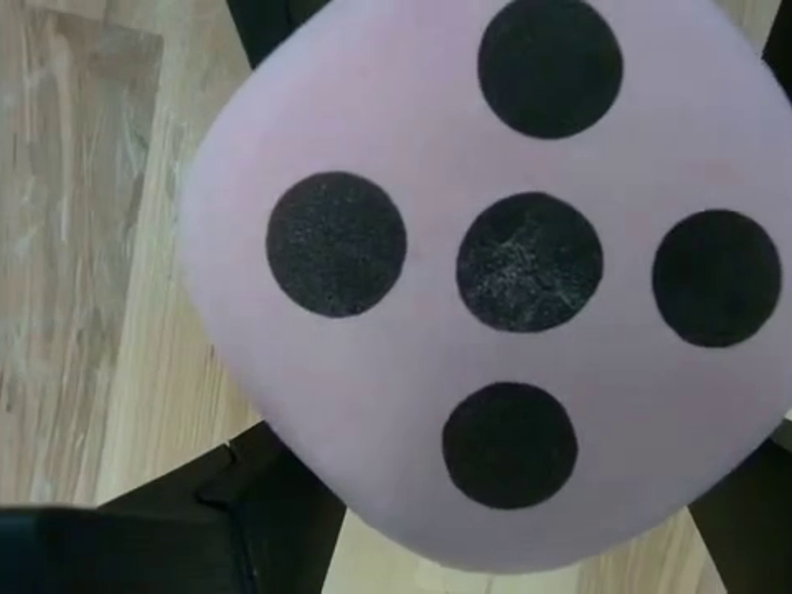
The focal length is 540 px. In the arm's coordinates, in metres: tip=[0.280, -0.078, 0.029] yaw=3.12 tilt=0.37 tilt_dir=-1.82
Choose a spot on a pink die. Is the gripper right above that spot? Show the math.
Pink die: pixel (512, 256)
Where the gripper would land: (520, 394)
Gap right in the image ~ -0.009 m
Gap up in the image ~ 0.024 m
Image right, in the arm's axes = (cos(yaw), sin(yaw)) = (cos(3.12), sin(3.12)) = (-1.000, 0.022)
Image up, in the arm's axes = (-sin(yaw), cos(yaw)) = (-0.022, -1.000)
Move = gap right * image right + gap up * image up = -0.009 * (-1.000, 0.022) + 0.024 * (-0.022, -1.000) = (0.008, -0.024) m
Target = tip + move = (0.280, -0.078) + (0.008, -0.024) = (0.288, -0.102) m
Distance to move = sqrt(0.008**2 + (-0.024)**2) = 0.025 m
Lined up (within 0.02 m)? 0.025 >= 0.02, so no
